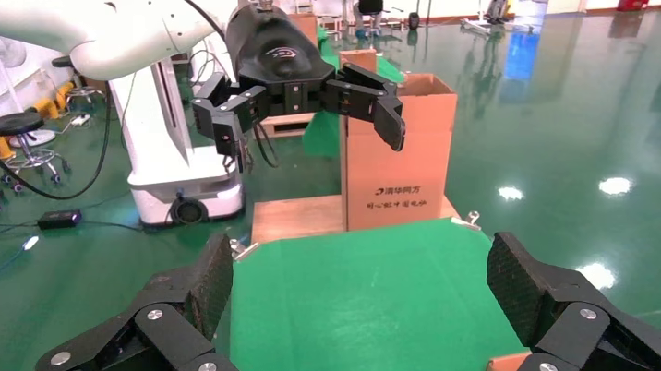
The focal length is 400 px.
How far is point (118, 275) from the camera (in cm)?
191.9
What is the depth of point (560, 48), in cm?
465.0
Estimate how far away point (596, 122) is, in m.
2.92
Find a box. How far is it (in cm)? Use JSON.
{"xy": [392, 180], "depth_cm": 162.0}
